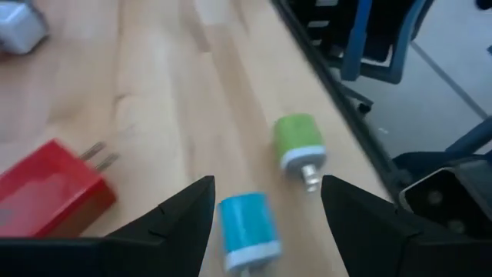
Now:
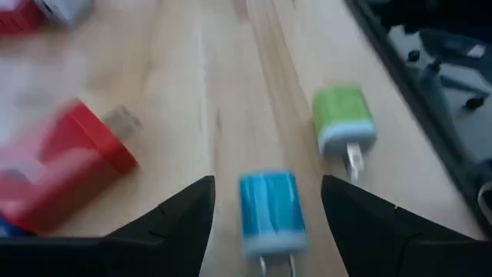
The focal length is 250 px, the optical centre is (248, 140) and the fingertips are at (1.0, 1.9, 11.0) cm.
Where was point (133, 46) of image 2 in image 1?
[97, 77]
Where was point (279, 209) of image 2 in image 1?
[256, 225]
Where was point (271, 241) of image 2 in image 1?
[252, 254]
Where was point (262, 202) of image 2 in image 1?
[241, 220]
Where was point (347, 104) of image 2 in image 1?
[303, 130]
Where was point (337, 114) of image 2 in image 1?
[296, 139]
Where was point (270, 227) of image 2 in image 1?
[250, 241]
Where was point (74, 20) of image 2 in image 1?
[31, 50]
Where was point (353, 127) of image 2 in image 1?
[308, 149]
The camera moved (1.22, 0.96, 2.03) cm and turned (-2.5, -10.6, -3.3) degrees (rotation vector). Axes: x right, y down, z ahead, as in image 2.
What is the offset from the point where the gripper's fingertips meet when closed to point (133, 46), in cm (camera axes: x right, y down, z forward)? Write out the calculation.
In image 1: (97, 77)
Lens distortion: small
Corrected for the turn = (97, 77) rotated by (2.5, 10.6, 3.3) degrees = (157, 64)
Parallax in x = 157 − 133 = 24 px
Pixels from centre = 157 − 248 = -91 px
Depth = (focal length × move right − pixels from centre × move ahead) ÷ parallax = (250 × 1.22 − (-91) × 2.03) ÷ 24 = (305 − (-184.73)) ÷ 24 = 489.73 ÷ 24 = 20.4 cm
Right of the camera ≈ -9.5 cm
Down from the camera ≈ -7.8 cm
Offset = (right, down, depth) − fingertips = (-9.5, -7.8, 20.4) − (1.0, 1.9, 11.0) = (-10.5, -9.7, 9.4) cm
Would closing now pinch that exact spot? no
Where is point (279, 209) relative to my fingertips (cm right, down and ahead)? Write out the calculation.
In image 1: (256, 225)
Lens distortion: small
Corrected for the turn = (256, 225) rotated by (2.5, 10.6, 3.3) degrees = (298, 216)
Parallax in x = 298 − 279 = 19 px
Pixels from centre = 298 − 248 = 50 px
Depth = (focal length × move right − pixels from centre × move ahead) ÷ parallax = (250 × 1.22 − 50 × 2.03) ÷ 19 = (305 − 101.5) ÷ 19 = 203.5 ÷ 19 = 10.7 cm
Right of the camera = (x − centre x) × depth ÷ focal length = (279 − 248) × 10.7 ÷ 250 = 1.3 cm
Down from the camera = (y − centre y) × depth ÷ focal length = (209 − 140) × 10.7 ÷ 250 = 3.0 cm
Offset = (right, down, depth) − fingertips = (1.3, 3.0, 10.7) − (1.0, 1.9, 11.0) = (0.3, 1.1, -0.3) cm
Would closing now pinch that exact spot? yes
